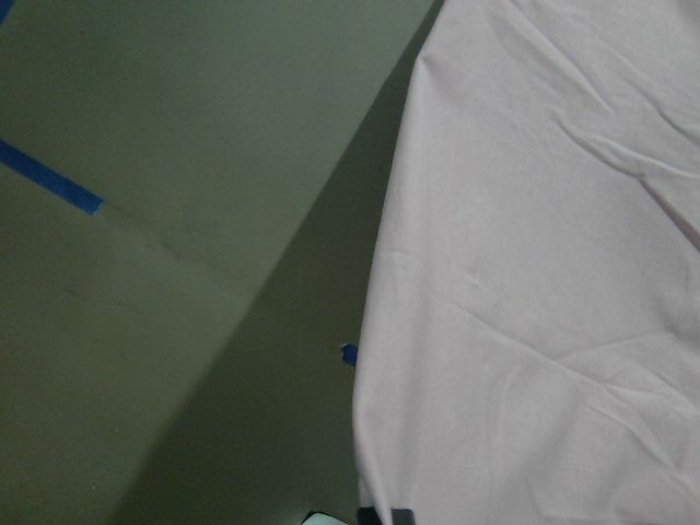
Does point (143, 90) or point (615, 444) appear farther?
point (615, 444)

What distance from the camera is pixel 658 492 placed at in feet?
0.95

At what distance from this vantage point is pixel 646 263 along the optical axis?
28.5 centimetres

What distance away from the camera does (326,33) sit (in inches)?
10.55

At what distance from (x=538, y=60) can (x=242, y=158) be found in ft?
0.55

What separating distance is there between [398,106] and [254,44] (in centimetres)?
8.2

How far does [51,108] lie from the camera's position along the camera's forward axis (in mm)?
261

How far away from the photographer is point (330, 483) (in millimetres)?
279

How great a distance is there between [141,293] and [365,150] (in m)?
0.14

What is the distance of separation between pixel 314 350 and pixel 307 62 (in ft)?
0.50

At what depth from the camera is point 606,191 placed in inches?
11.10

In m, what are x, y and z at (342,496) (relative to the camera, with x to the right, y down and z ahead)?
(-0.004, 0.127, 0.280)

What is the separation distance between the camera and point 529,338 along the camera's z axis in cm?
27.9

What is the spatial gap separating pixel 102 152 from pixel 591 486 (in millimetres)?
322

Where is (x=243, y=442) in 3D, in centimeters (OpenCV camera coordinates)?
(-5.8, 9.6, 27.5)

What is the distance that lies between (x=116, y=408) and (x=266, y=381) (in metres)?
0.08

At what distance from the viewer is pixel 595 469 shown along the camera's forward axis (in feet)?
0.94

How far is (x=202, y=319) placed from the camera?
270 mm

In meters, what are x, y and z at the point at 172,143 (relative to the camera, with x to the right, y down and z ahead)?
(-0.093, -0.063, 0.265)
